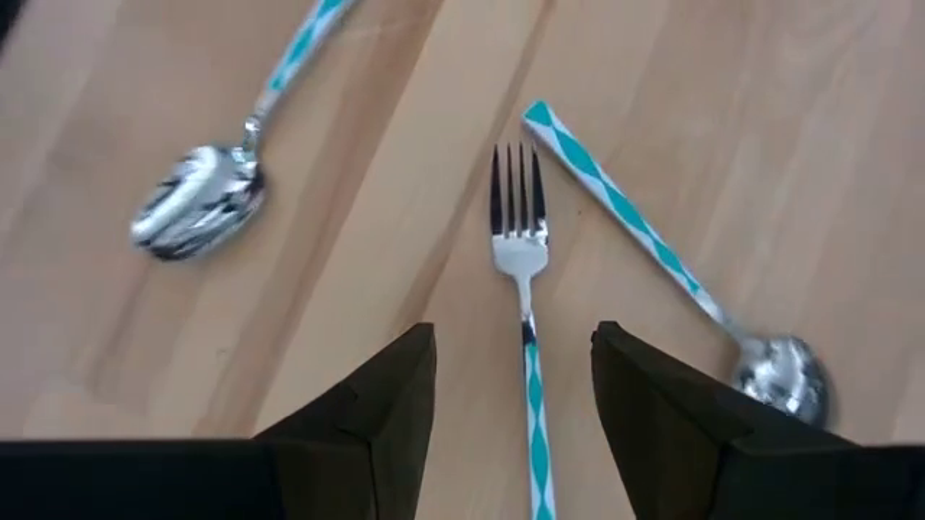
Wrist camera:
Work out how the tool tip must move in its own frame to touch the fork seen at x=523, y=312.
Move 0.013 m to the right, 0.031 m down and 0.077 m forward.

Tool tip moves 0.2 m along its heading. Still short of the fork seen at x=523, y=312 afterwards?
no

